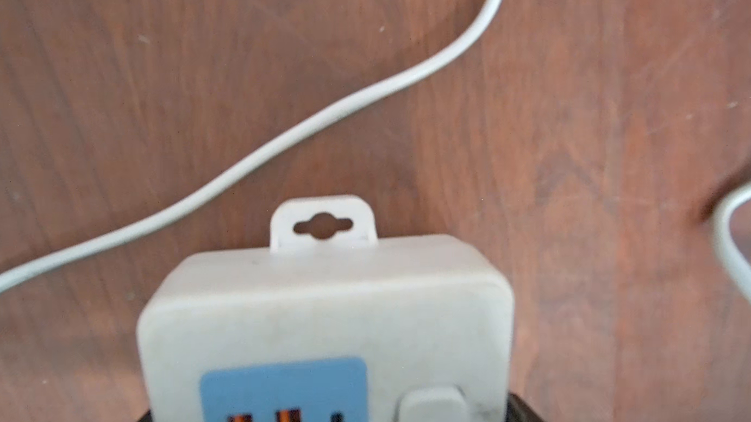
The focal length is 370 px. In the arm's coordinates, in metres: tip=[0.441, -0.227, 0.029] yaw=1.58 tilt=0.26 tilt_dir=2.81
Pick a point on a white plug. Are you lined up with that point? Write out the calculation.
White plug: pixel (327, 353)
Where the gripper would land: (343, 401)
Gap right in the image ≈ -0.005 m
Gap up in the image ≈ 0.029 m
Image right, in the arm's axes = (cos(yaw), sin(yaw)) = (cos(1.58), sin(1.58)) = (-0.009, 1.000)
Image up, in the arm's axes = (-sin(yaw), cos(yaw)) = (-1.000, -0.009)
Move = gap right × image right + gap up × image up = -0.005 × (-0.009, 1.000) + 0.029 × (-1.000, -0.009) = (-0.029, -0.005) m
New position = tip + move = (0.441, -0.227) + (-0.029, -0.005) = (0.412, -0.232) m
Distance to move = √((-0.029)² + (-0.005)²) = 0.029 m
Lined up (within 0.02 m)? 0.029 ≥ 0.02, so no
